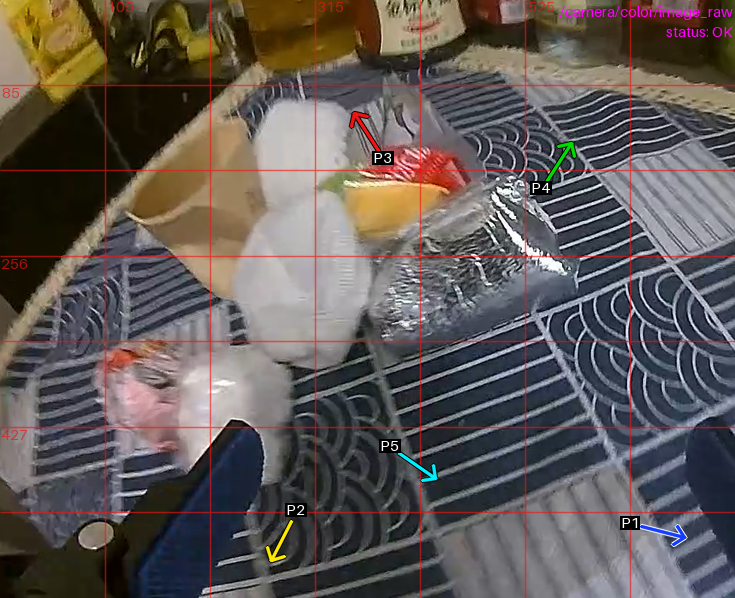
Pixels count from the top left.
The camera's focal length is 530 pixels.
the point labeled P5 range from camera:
19.5 centimeters
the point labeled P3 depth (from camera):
37.2 centimeters
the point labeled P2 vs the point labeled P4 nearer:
The point labeled P2
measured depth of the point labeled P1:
14.9 centimeters
